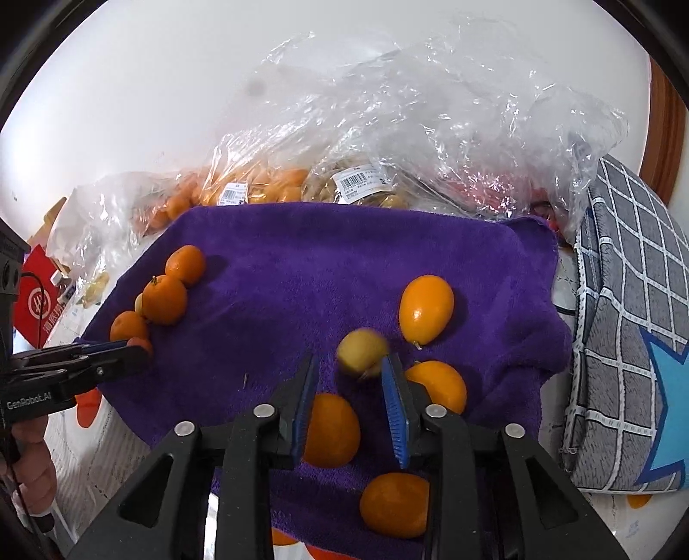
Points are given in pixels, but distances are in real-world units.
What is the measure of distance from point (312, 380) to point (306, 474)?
0.056 m

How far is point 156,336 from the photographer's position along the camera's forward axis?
180mm

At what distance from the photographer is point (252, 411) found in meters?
0.077

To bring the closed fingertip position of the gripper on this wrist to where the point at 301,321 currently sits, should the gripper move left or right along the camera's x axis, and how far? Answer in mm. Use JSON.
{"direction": "left", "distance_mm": 33}

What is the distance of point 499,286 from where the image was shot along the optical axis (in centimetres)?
15.0

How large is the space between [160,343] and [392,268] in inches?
7.73

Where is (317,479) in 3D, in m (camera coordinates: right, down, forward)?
(-0.016, 0.091, 0.106)

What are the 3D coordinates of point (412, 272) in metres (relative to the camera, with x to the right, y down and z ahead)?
(0.045, -0.015, 0.187)

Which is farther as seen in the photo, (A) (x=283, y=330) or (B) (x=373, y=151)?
(B) (x=373, y=151)

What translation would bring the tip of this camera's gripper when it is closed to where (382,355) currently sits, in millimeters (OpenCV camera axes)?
(15, -5, 0)

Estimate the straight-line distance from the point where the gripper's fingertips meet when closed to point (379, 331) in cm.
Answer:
3.8

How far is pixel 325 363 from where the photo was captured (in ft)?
0.494

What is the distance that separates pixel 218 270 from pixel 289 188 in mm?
118

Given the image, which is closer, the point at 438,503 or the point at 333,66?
the point at 438,503

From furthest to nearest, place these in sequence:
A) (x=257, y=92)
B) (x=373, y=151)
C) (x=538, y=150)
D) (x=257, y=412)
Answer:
(x=257, y=92)
(x=373, y=151)
(x=538, y=150)
(x=257, y=412)

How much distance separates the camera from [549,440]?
0.100 m

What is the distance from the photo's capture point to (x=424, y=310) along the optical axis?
0.140m

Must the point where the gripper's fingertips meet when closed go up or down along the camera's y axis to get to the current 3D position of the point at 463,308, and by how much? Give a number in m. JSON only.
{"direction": "up", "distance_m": 0.026}

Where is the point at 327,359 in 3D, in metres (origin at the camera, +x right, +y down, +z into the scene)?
(-0.013, 0.039, 0.152)

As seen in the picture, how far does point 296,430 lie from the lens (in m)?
0.073

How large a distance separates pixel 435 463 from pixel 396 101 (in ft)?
0.964

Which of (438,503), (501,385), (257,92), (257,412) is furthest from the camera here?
(257,92)

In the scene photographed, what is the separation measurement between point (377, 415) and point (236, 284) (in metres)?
0.155

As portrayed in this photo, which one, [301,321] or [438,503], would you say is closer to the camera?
[438,503]

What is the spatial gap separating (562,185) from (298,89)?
0.983 ft

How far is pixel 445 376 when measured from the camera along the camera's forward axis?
0.109 meters

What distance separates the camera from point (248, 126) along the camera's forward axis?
0.282 meters
